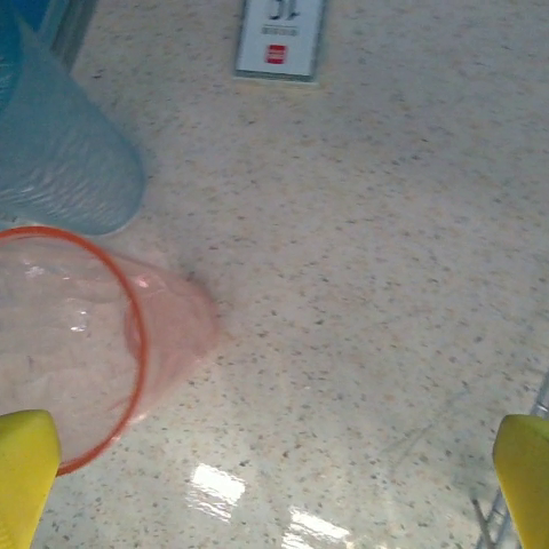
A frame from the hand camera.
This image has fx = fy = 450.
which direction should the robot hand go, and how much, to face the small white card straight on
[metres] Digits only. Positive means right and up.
(0.00, 0.08)

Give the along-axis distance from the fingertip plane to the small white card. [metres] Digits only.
0.24

